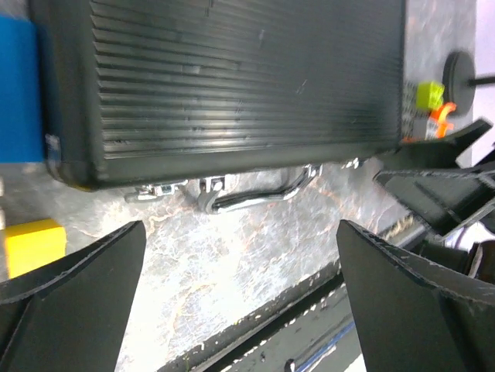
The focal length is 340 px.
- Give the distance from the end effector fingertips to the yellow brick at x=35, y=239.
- 104 millimetres
